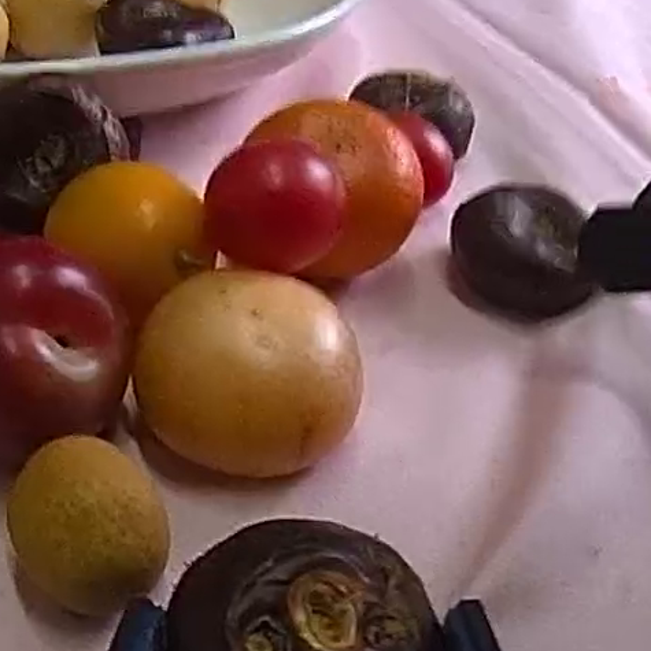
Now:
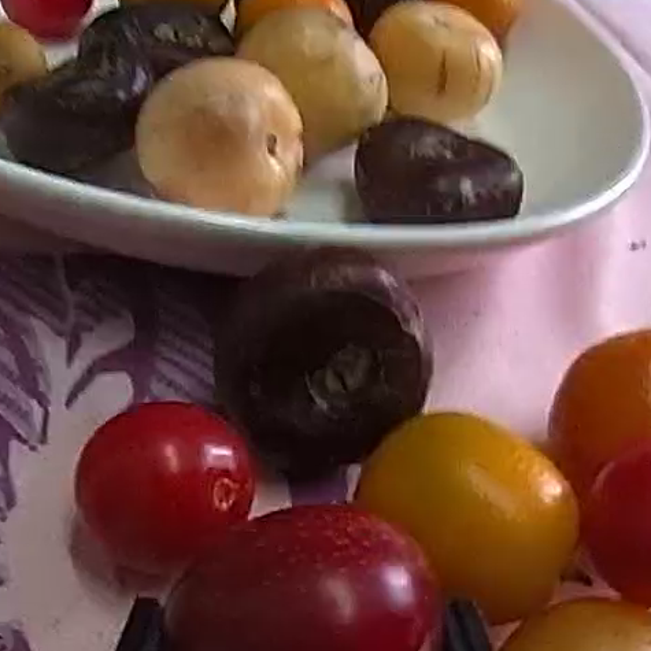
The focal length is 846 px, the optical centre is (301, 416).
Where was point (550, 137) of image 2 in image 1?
[290, 18]
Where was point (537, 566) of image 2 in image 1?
[180, 244]
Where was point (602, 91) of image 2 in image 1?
out of view
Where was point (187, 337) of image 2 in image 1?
out of view
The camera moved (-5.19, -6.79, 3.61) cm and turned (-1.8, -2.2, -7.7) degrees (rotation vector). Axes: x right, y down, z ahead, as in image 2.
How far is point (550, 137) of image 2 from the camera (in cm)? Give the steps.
In image 1: (290, 18)
Lens distortion: too large to triangulate
Depth by eye ≈ 25.2 cm
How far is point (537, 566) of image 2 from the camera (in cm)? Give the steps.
In image 1: (180, 244)
Lens distortion: too large to triangulate
Depth by eye ≈ 13.3 cm
